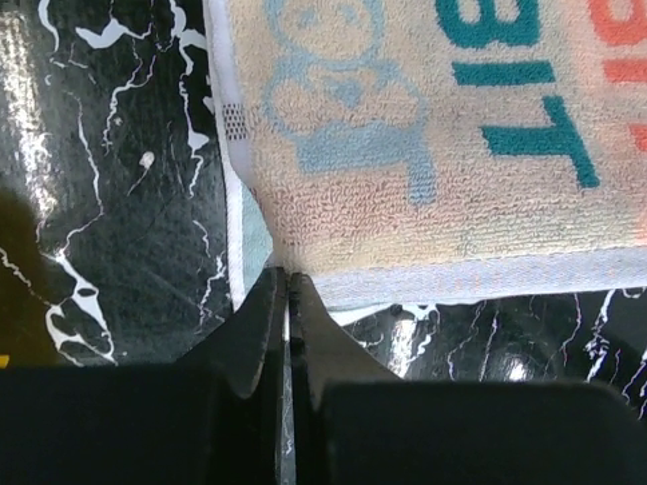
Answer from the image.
Operator: How far is the surface at (420, 213) located from the surface at (18, 311) in cm? Leave out the unit.
Robot: 17.2
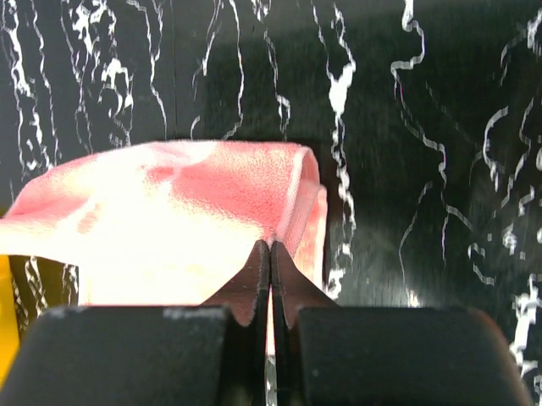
Operator: How far is the surface at (331, 363) located from the surface at (247, 76) in cm? Leave out the unit.
Robot: 21.9
